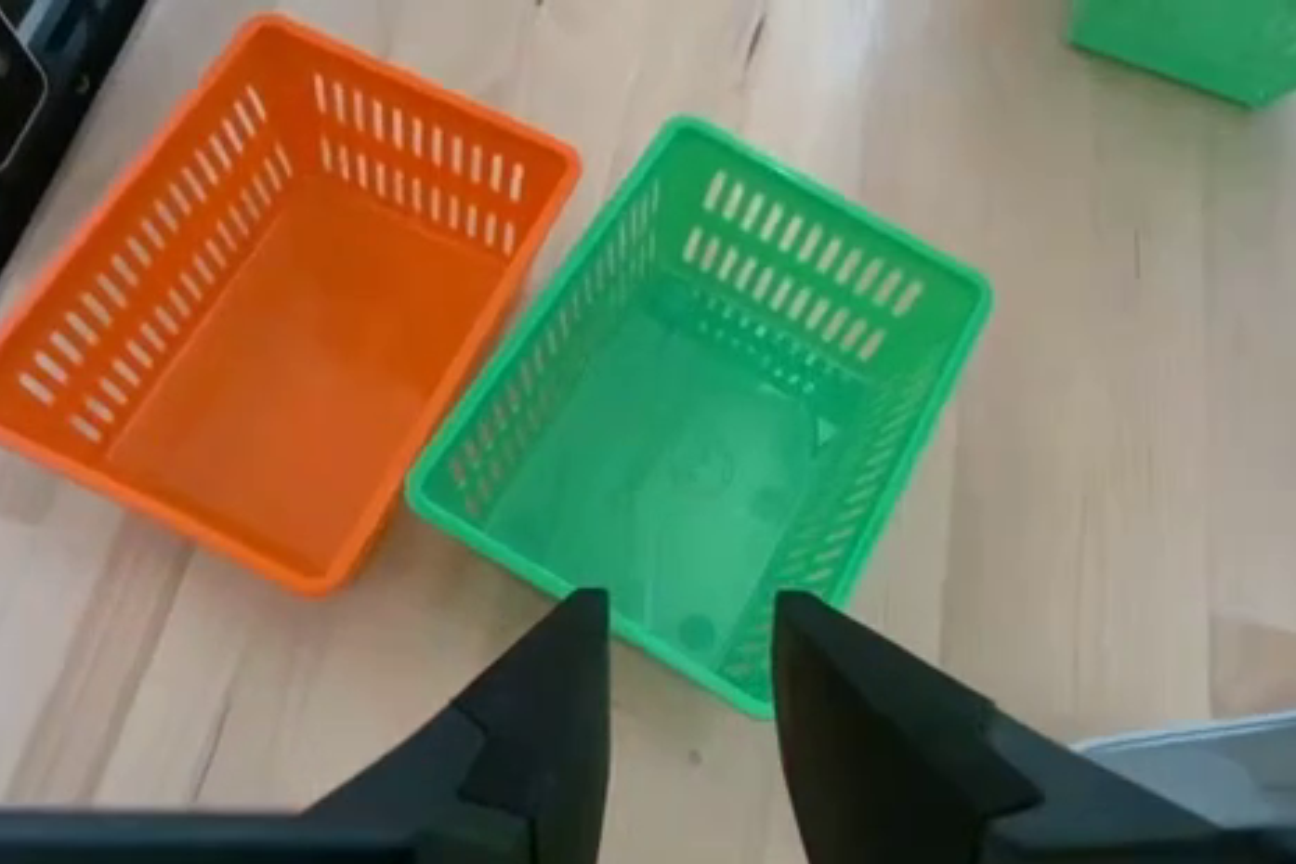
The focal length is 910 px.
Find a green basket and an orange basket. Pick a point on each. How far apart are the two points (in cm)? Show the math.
Green basket: pixel (670, 455), depth ≈ 30.3 cm
Orange basket: pixel (229, 358), depth ≈ 29.6 cm
Difference across the image ≈ 14.8 cm
Depth difference = 30.3 − 29.6 = 0.7 cm
Distance = √(difference across the image² + depth difference²) = √(14.8² + 0.7²) = 14.8 cm
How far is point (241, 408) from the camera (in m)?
0.290
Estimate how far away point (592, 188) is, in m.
0.336
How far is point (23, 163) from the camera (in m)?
0.307
